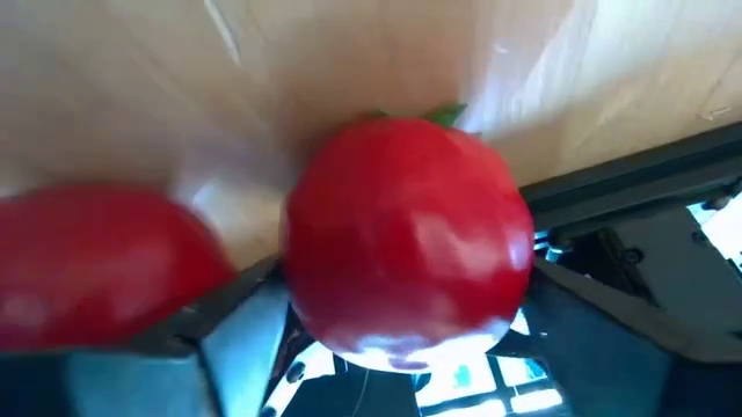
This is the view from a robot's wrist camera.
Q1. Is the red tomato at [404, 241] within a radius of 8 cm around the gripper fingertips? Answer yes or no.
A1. yes

